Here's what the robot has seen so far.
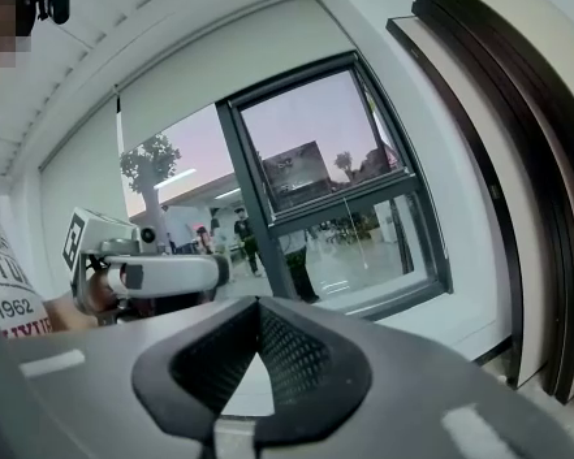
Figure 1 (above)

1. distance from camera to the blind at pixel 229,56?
about 919 mm
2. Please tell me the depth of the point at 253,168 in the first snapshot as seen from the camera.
about 1026 mm
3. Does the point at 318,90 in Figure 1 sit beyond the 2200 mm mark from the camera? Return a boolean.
false
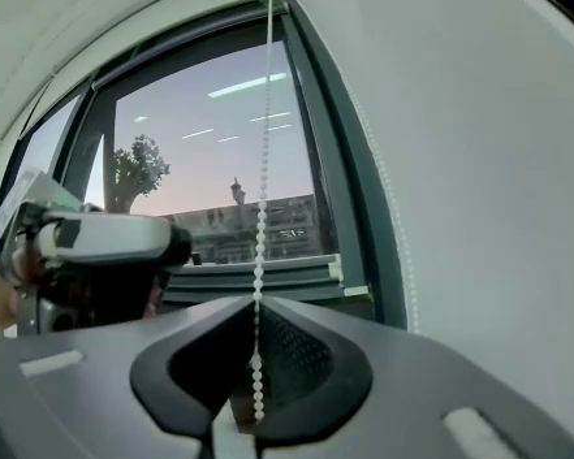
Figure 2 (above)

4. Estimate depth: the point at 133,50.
about 402 mm
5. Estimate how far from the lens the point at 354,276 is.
about 277 mm
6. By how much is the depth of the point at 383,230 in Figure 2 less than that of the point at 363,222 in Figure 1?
912 mm
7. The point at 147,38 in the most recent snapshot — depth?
about 378 mm
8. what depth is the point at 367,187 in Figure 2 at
about 268 mm
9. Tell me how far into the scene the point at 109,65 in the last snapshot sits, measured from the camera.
about 413 mm
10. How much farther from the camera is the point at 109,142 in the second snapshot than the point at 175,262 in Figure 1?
336 mm
